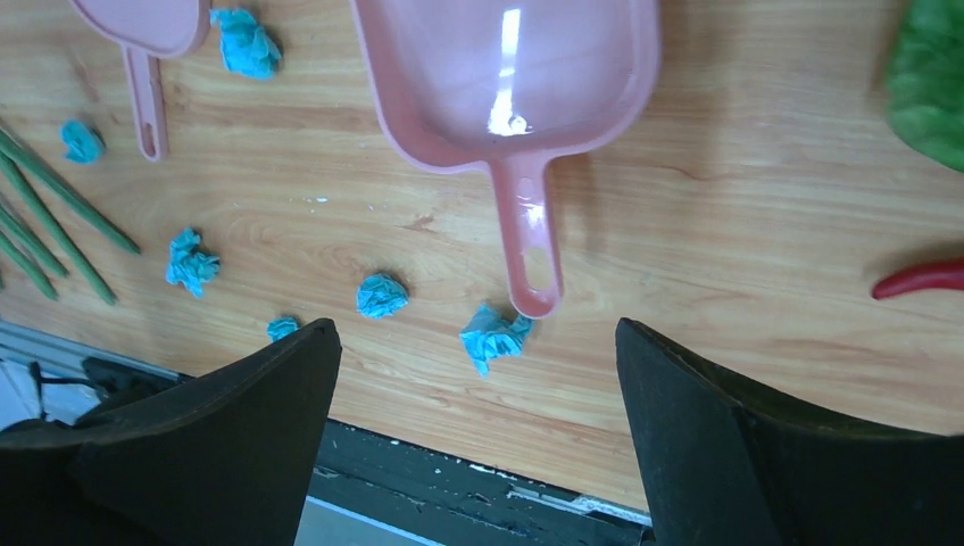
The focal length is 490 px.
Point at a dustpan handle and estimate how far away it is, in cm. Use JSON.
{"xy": [526, 232], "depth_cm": 24.4}
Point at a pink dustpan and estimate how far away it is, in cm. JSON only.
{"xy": [513, 80], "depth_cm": 24.7}
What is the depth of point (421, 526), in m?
0.456
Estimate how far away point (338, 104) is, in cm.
29.0
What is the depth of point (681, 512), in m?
0.100
